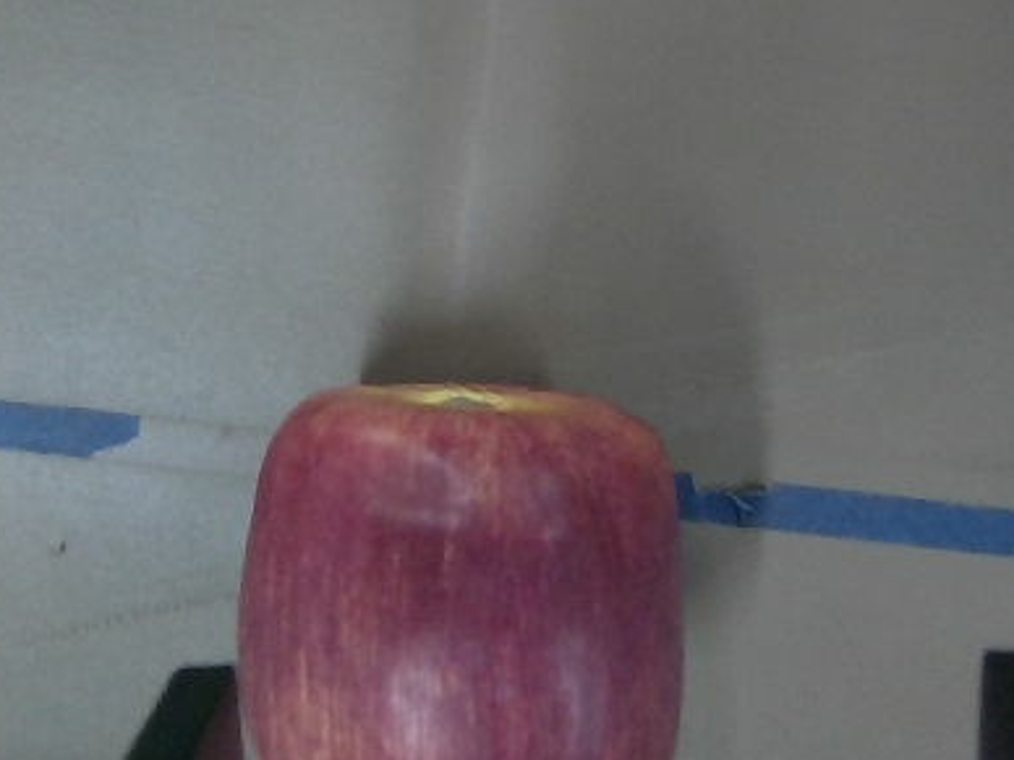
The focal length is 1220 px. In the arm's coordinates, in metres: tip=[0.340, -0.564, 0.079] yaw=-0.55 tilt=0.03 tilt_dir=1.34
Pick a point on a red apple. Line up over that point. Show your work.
Red apple: at (463, 581)
Where the gripper would land: (593, 626)
Offset right in the image: about -0.019 m
Offset up in the image: about 0.008 m
Image right, in the arm's axes = (cos(yaw), sin(yaw)) = (cos(-0.55), sin(-0.55)) = (0.853, -0.523)
Image up, in the arm's axes = (-sin(yaw), cos(yaw)) = (0.523, 0.853)
Move = offset right * image right + offset up * image up = -0.019 * (0.853, -0.523) + 0.008 * (0.523, 0.853) = (-0.012, 0.017) m
New position = tip + move = (0.340, -0.564) + (-0.012, 0.017) = (0.328, -0.547) m
Distance to move = sqrt((-0.012)^2 + 0.017^2) = 0.021 m
Already lined up (within 0.02 m)? 0.021 >= 0.02, so no
